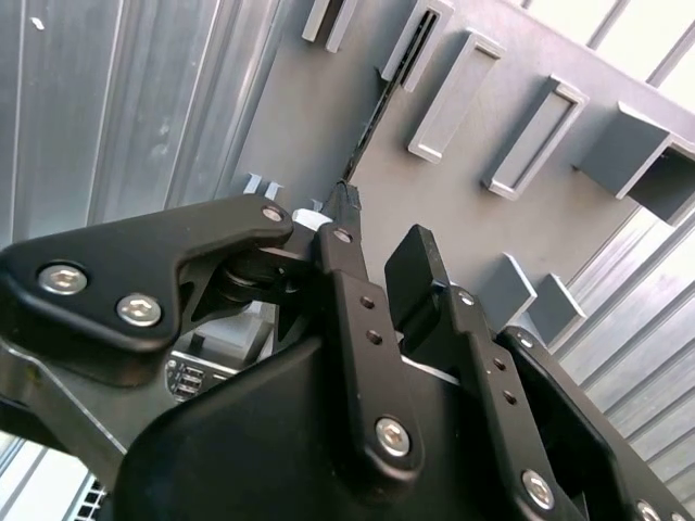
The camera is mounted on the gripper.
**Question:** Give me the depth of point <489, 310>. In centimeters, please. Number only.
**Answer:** 25

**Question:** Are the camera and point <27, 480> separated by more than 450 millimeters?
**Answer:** No

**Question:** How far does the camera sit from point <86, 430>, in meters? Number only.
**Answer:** 0.06

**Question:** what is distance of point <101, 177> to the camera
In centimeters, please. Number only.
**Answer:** 24

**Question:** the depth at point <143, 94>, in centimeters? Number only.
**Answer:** 21

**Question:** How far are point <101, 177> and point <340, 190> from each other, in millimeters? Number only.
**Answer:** 154

